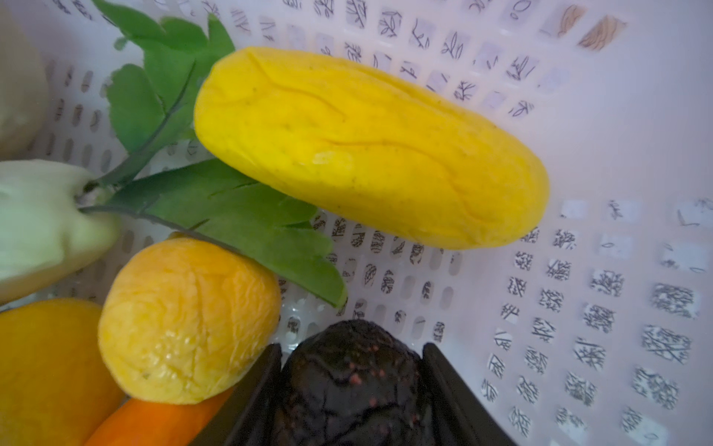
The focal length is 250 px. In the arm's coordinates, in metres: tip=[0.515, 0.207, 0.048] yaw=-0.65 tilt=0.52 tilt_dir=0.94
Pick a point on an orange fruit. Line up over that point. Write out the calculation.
Orange fruit: at (145, 423)
Going straight down, the gripper lands at: (349, 359)
Gap right in the image: about -0.068 m
Gap up in the image: about -0.015 m
Image right, in the arm's axes = (cos(yaw), sin(yaw)) = (cos(-0.65), sin(-0.65)) = (0.796, -0.605)
Image up, in the arm's axes = (-sin(yaw), cos(yaw)) = (0.605, 0.796)
Move = gap right * image right + gap up * image up = -0.068 * (0.796, -0.605) + (-0.015) * (0.605, 0.796) = (-0.063, 0.029) m
Target = tip + move = (0.515, 0.207) + (-0.063, 0.029) = (0.452, 0.236) m
Length of the move = sqrt((-0.063)^2 + 0.029^2) = 0.069 m
Lined up before moving (within 0.02 m)? 0.069 >= 0.02, so no
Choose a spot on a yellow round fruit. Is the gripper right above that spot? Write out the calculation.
Yellow round fruit: at (191, 313)
Going straight down, the gripper lands at: (349, 359)
Gap right in the image: about -0.047 m
Gap up in the image: about 0.022 m
Image right, in the arm's axes = (cos(yaw), sin(yaw)) = (cos(-0.65), sin(-0.65)) = (0.796, -0.605)
Image up, in the arm's axes = (-sin(yaw), cos(yaw)) = (0.605, 0.796)
Move = gap right * image right + gap up * image up = -0.047 * (0.796, -0.605) + 0.022 * (0.605, 0.796) = (-0.024, 0.046) m
Target = tip + move = (0.515, 0.207) + (-0.024, 0.046) = (0.491, 0.253) m
Length of the move = sqrt((-0.024)^2 + 0.046^2) = 0.052 m
Lined up (within 0.02 m)? 0.052 >= 0.02, so no
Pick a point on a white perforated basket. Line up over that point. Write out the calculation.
White perforated basket: at (568, 319)
Going straight down, the gripper lands at: (349, 359)
Gap right in the image: about 0.072 m
Gap up in the image: about 0.017 m
Image right, in the arm's axes = (cos(yaw), sin(yaw)) = (cos(-0.65), sin(-0.65)) = (0.796, -0.605)
Image up, in the arm's axes = (-sin(yaw), cos(yaw)) = (0.605, 0.796)
Move = gap right * image right + gap up * image up = 0.072 * (0.796, -0.605) + 0.017 * (0.605, 0.796) = (0.068, -0.030) m
Target = tip + move = (0.515, 0.207) + (0.068, -0.030) = (0.583, 0.177) m
Length of the move = sqrt(0.068^2 + (-0.030)^2) = 0.074 m
Lined up before moving (within 0.02 m)? 0.074 >= 0.02, so no
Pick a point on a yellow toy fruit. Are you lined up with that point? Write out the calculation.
Yellow toy fruit: at (352, 140)
Going straight down, the gripper lands at: (349, 359)
Gap right in the image: about 0.002 m
Gap up in the image: about 0.069 m
Image right, in the arm's axes = (cos(yaw), sin(yaw)) = (cos(-0.65), sin(-0.65)) = (0.796, -0.605)
Image up, in the arm's axes = (-sin(yaw), cos(yaw)) = (0.605, 0.796)
Move = gap right * image right + gap up * image up = 0.002 * (0.796, -0.605) + 0.069 * (0.605, 0.796) = (0.043, 0.054) m
Target = tip + move = (0.515, 0.207) + (0.043, 0.054) = (0.558, 0.261) m
Length of the move = sqrt(0.043^2 + 0.054^2) = 0.069 m
Lined up (within 0.02 m)? 0.069 >= 0.02, so no
